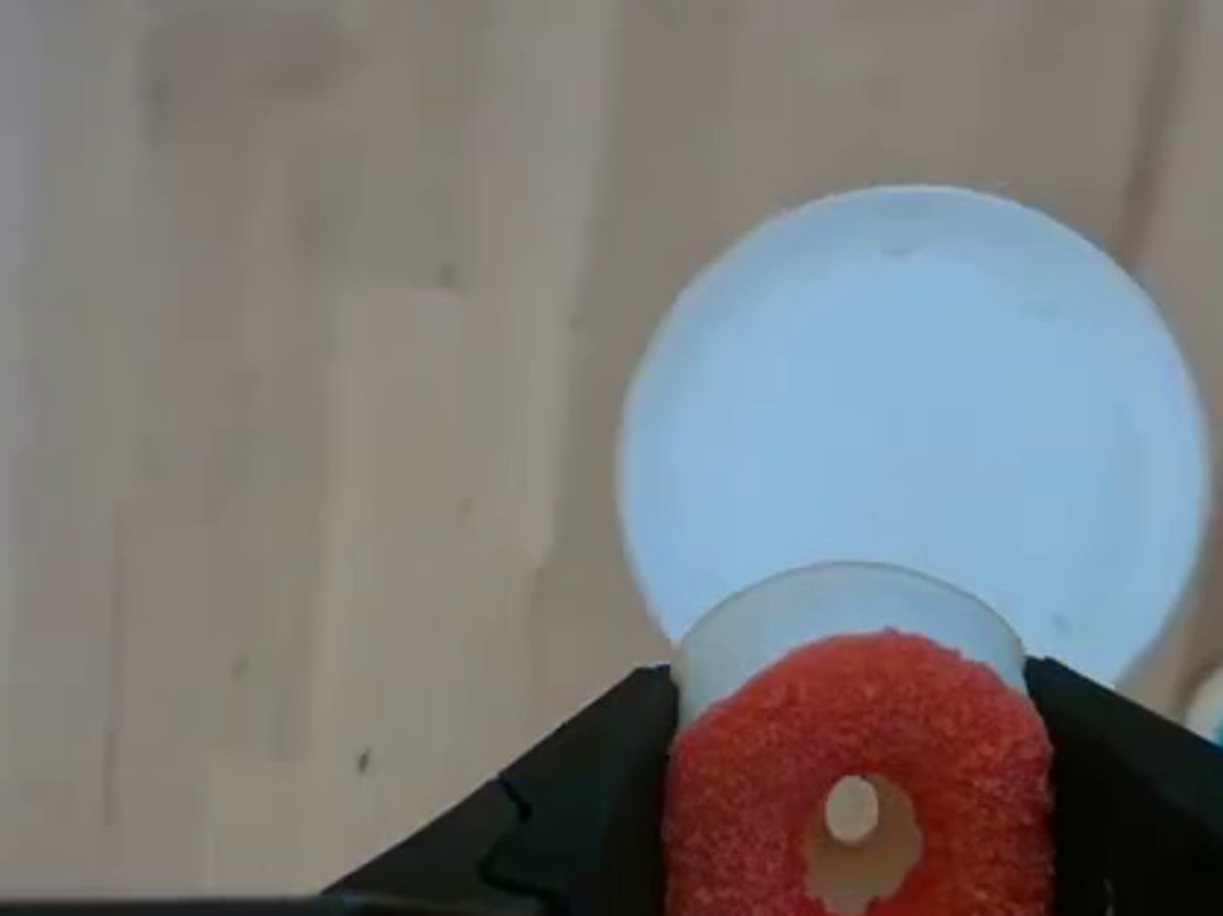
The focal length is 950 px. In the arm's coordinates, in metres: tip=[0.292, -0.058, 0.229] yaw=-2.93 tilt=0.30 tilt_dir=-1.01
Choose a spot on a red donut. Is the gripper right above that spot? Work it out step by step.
Red donut: at (861, 826)
Spot straight below the gripper: (835, 684)
Gap right in the image ≈ 0.003 m
Gap up in the image ≈ -0.009 m
Image right, in the arm's axes = (cos(yaw), sin(yaw)) = (cos(-2.93), sin(-2.93)) = (-0.978, -0.210)
Image up, in the arm's axes = (-sin(yaw), cos(yaw)) = (0.210, -0.978)
Move = gap right * image right + gap up * image up = 0.003 * (-0.978, -0.210) + (-0.009) * (0.210, -0.978) = (-0.005, 0.008) m
Target = tip + move = (0.292, -0.058) + (-0.005, 0.008) = (0.287, -0.050) m
Distance to move = sqrt((-0.005)^2 + 0.008^2) = 0.009 m
Lined up (within 0.02 m)? 0.009 < 0.02, so yes
